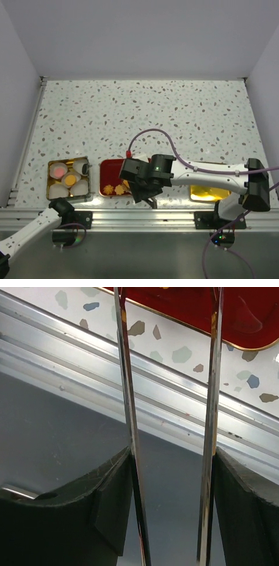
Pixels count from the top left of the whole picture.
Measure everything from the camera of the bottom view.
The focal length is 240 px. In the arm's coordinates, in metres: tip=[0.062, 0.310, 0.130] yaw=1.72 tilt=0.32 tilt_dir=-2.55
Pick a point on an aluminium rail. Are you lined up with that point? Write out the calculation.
Aluminium rail: pixel (158, 389)
Going straight down, the gripper lands at: (190, 375)
Offset right in the image ≈ -0.035 m
Offset up in the image ≈ -0.019 m
Image right, in the arm's axes = (cos(yaw), sin(yaw)) = (cos(1.72), sin(1.72)) = (-0.149, 0.989)
Image up, in the arm's axes = (-sin(yaw), cos(yaw)) = (-0.989, -0.149)
Move = offset right · image right + offset up · image up = -0.035 · (-0.149, 0.989) + (-0.019) · (-0.989, -0.149) = (0.024, -0.032) m
Goal = tip + move = (0.062, 0.310) + (0.024, -0.032) = (0.086, 0.278) m
Distance to move = √(0.024² + (-0.032)²) = 0.040 m
Lined up (within 0.02 m)? 0.040 ≥ 0.02, so no
